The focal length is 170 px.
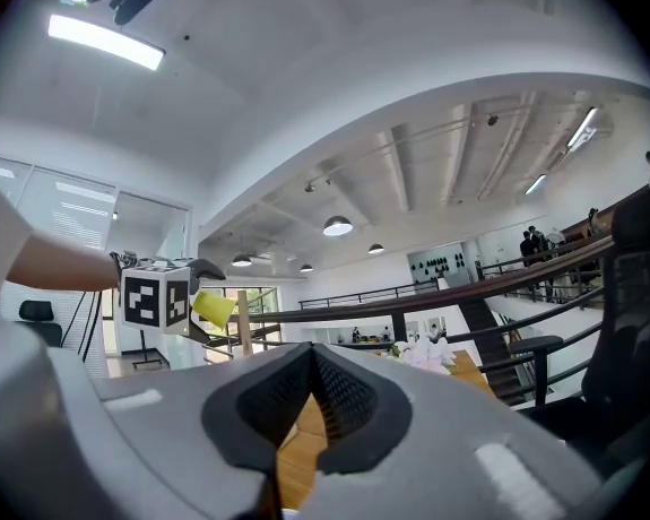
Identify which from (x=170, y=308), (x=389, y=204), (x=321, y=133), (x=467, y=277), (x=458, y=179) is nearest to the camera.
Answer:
(x=170, y=308)

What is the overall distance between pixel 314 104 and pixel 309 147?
52.1cm

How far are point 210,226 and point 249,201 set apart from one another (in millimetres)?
786

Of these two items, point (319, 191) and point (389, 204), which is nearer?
point (319, 191)

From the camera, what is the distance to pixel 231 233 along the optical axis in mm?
4782

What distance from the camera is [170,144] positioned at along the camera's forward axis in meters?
1.588

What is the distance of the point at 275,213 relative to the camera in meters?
4.561

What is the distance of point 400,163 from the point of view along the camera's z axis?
11.955ft

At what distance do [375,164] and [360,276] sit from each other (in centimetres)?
457.5

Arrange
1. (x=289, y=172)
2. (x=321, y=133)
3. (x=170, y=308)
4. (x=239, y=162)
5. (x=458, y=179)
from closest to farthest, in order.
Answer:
(x=170, y=308), (x=321, y=133), (x=289, y=172), (x=239, y=162), (x=458, y=179)

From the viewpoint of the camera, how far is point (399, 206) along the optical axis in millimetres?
5719

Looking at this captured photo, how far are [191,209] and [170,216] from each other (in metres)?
0.292

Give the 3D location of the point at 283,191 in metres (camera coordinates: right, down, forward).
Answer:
(-0.971, -1.620, 3.773)

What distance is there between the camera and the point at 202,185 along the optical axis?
1.997 metres

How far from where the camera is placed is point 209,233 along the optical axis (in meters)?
2.130

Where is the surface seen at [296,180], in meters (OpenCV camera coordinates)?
(-0.602, -1.752, 3.494)

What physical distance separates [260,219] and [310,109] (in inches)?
153.19

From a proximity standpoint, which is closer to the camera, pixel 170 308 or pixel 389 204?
pixel 170 308

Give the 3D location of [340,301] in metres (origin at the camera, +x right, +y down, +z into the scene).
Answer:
(0.703, 1.806, 7.333)

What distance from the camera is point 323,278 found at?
308.98 inches

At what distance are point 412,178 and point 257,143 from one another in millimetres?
4259

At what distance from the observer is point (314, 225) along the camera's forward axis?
5.647 meters

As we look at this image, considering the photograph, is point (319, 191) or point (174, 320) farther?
point (319, 191)
